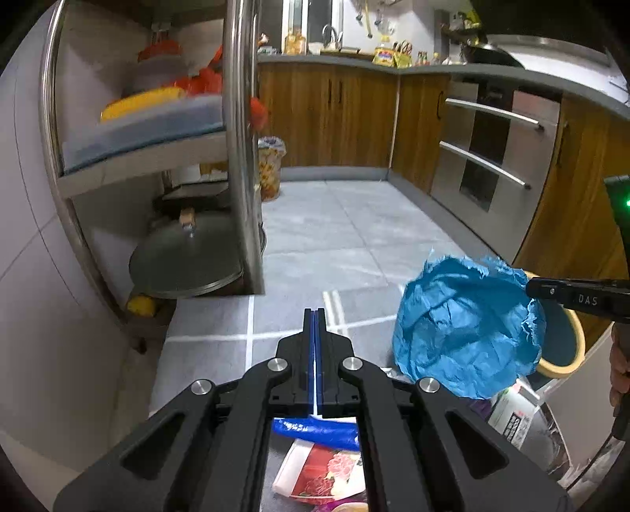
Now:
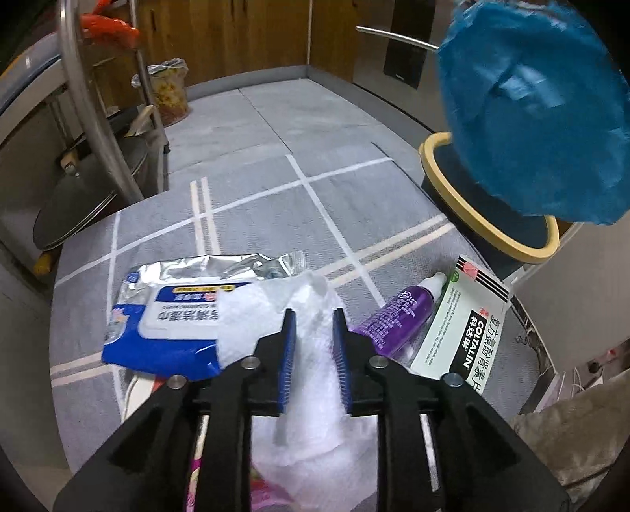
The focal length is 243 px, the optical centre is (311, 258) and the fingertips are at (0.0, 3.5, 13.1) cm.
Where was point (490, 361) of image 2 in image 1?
[520, 443]
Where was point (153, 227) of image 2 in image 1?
[292, 324]
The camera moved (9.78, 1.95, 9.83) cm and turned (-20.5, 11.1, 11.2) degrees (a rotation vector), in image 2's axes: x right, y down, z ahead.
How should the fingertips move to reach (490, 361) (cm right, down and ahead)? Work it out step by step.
Match in image 1: (520, 443)
Lens distortion: too large to triangulate
Depth by eye ≈ 14.7 cm
Right of the camera ≈ 14.8 cm
Down from the camera ≈ 8.6 cm
From the fingertips = (right, down, depth) - fingertips = (14.8, 8.6, 14.7) - (0.0, 3.5, 13.1) = (14.8, 5.1, 1.6) cm
Would the fingertips close on that exact spot? no
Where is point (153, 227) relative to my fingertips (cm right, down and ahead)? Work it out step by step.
Match in image 1: (292, 324)
Lens distortion: too large to triangulate
Depth by eye ≈ 23.5 cm
Right of the camera ≈ -18.3 cm
Down from the camera ≈ -3.5 cm
From the fingertips = (right, down, depth) - fingertips = (-18.3, -3.5, 23.5) - (0.0, 3.5, 13.1) = (-18.3, -7.0, 10.4) cm
Would the fingertips close on that exact spot? no
